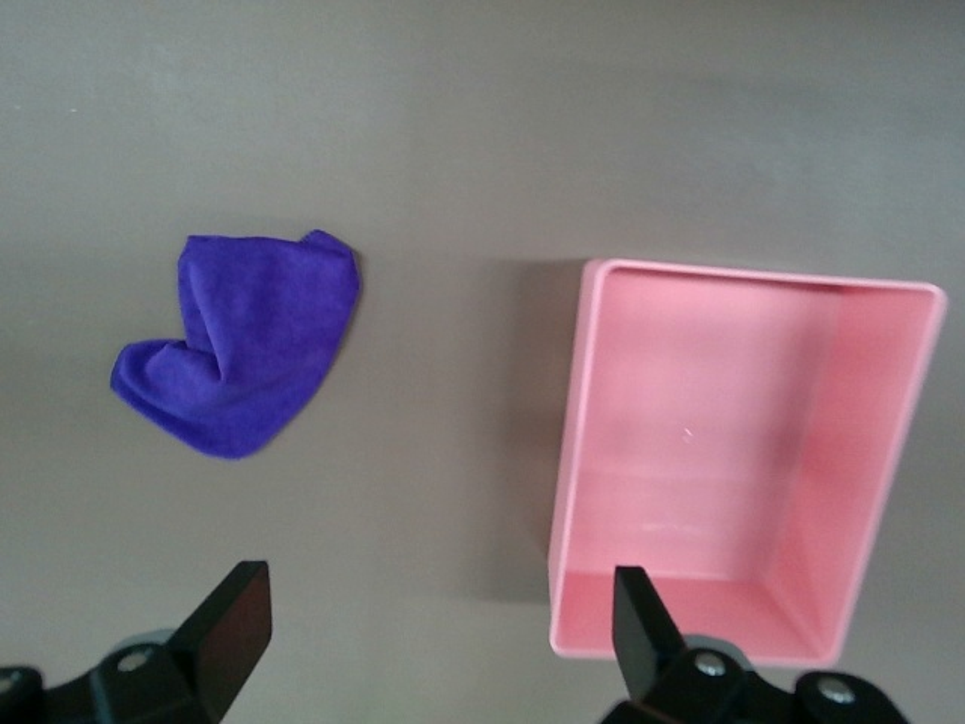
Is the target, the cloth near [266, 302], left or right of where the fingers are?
Left.
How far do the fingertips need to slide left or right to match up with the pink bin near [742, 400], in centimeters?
Something like 24 centimeters to the right.
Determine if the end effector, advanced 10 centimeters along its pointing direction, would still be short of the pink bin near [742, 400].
Yes
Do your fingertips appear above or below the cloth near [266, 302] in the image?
In the image, the fingertips are below the cloth near [266, 302].
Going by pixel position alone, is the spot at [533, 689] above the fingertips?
No.
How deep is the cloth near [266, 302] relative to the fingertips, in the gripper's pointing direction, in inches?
Around 12 inches to go.
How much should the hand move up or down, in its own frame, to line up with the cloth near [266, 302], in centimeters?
Move the gripper 7 centimeters up.
